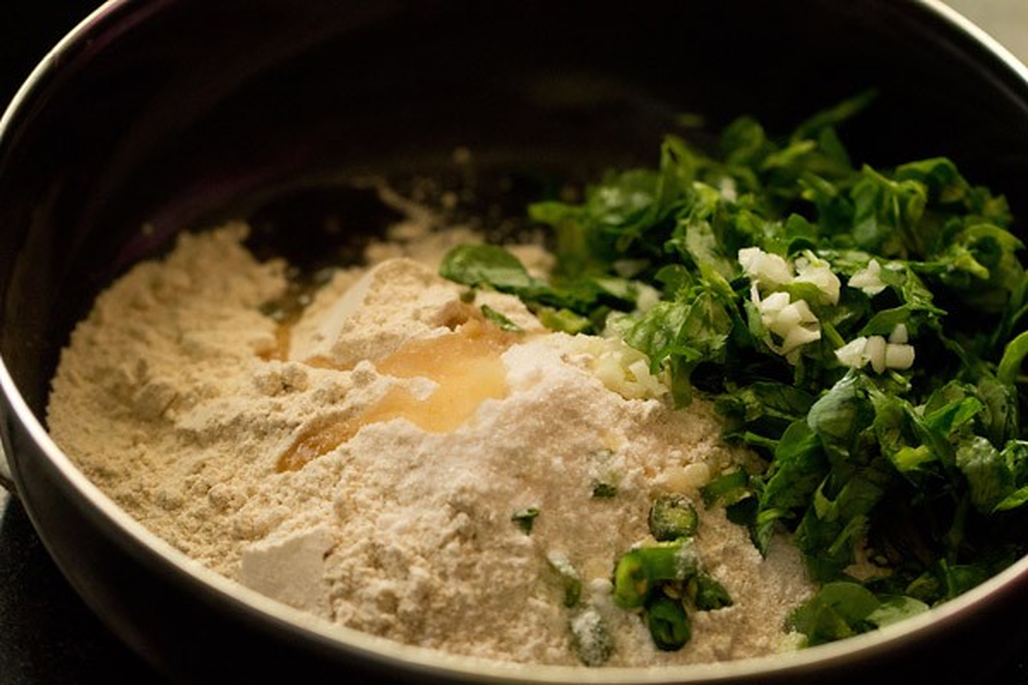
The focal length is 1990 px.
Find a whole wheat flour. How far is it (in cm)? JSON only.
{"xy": [403, 456], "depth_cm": 37.4}
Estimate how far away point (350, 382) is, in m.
0.396
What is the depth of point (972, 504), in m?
0.381
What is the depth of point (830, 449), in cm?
37.4
